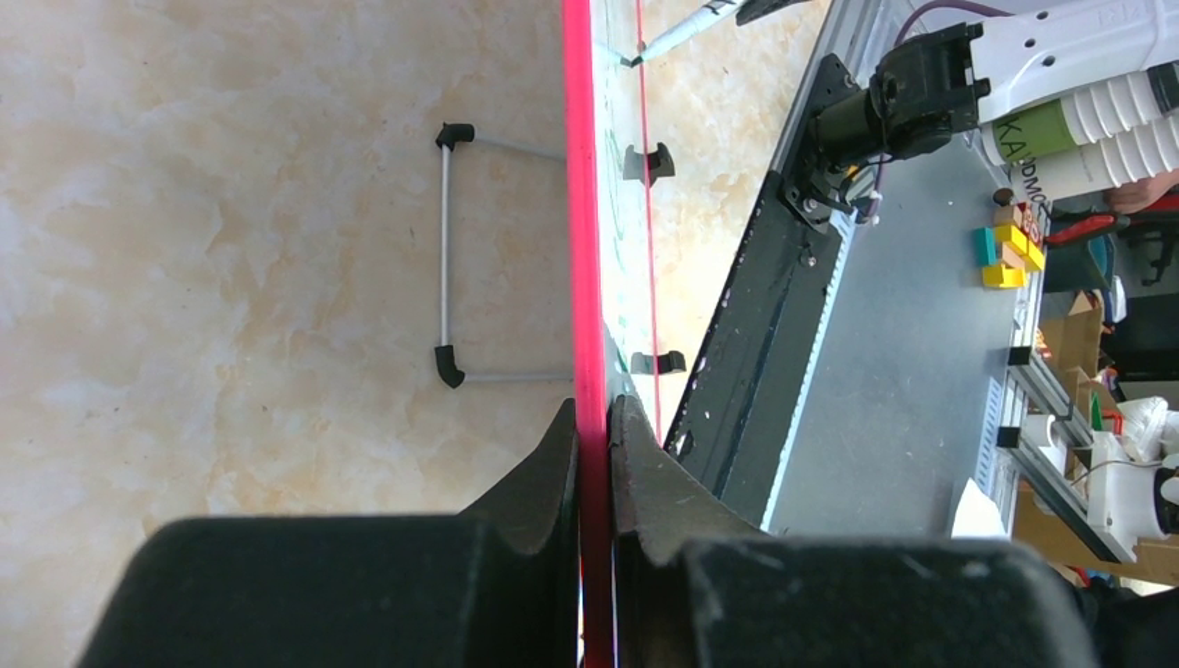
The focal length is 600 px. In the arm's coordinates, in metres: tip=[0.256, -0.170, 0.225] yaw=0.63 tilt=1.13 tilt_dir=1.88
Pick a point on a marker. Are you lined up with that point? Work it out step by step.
Marker: pixel (661, 45)
Where the gripper would land, going straight down: (382, 422)
Offset right in the image ≈ 0.092 m
Offset up in the image ≈ 0.186 m
Image right, in the arm's axes = (cos(yaw), sin(yaw)) = (cos(0.63), sin(0.63)) = (0.808, 0.589)
Image up, in the arm's axes = (-sin(yaw), cos(yaw)) = (-0.589, 0.808)
Move = offset right · image right + offset up · image up = 0.092 · (0.808, 0.589) + 0.186 · (-0.589, 0.808) = (-0.035, 0.204) m
Target = tip + move = (0.256, -0.170) + (-0.035, 0.204) = (0.221, 0.034) m
Distance to move = √((-0.035)² + 0.204²) = 0.207 m
Lined up (within 0.02 m)? 0.207 ≥ 0.02, so no
